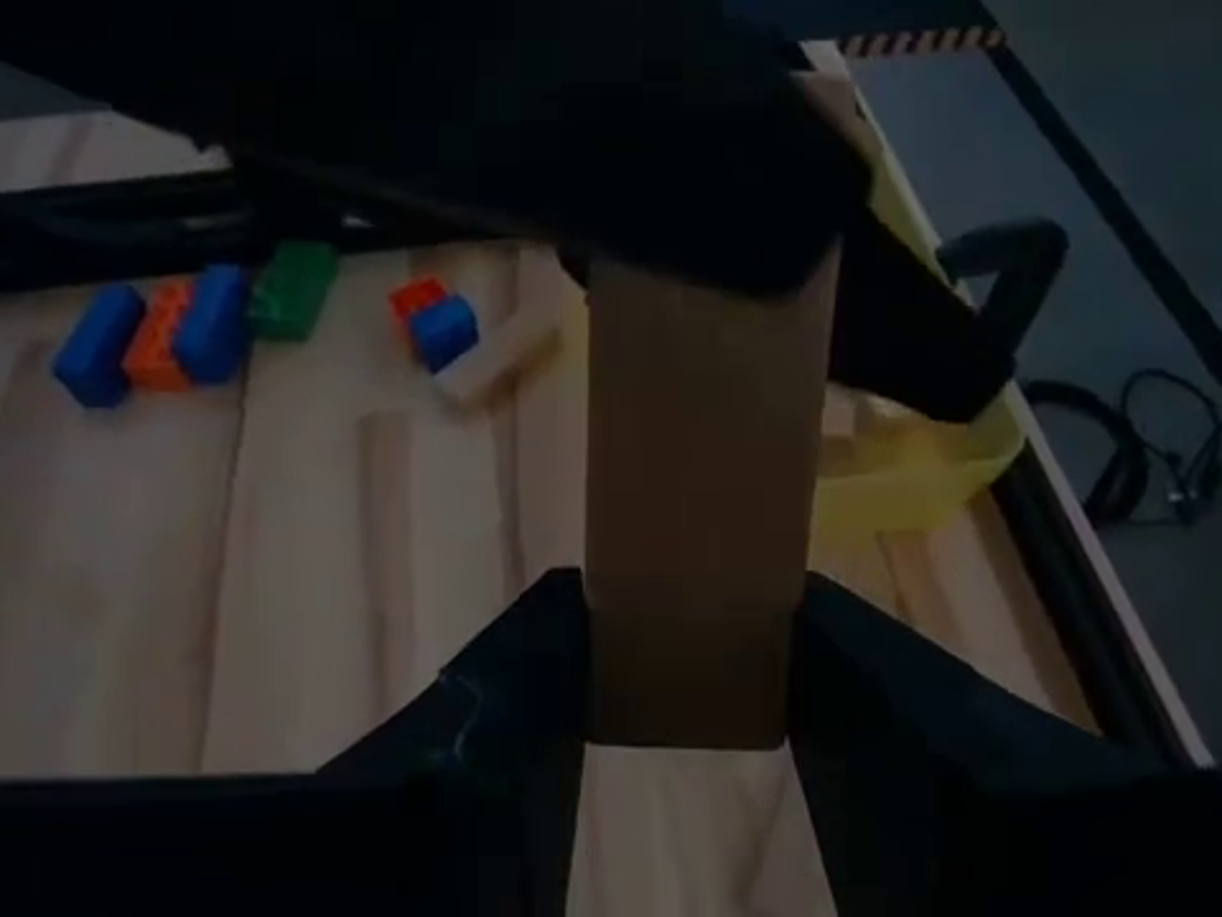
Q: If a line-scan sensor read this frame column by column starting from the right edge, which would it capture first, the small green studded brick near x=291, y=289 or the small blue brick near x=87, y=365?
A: the small green studded brick
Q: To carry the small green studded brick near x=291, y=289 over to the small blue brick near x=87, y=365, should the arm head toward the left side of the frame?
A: yes
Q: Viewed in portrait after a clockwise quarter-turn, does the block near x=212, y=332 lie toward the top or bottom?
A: top
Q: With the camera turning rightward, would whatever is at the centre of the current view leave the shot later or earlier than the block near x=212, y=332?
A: later
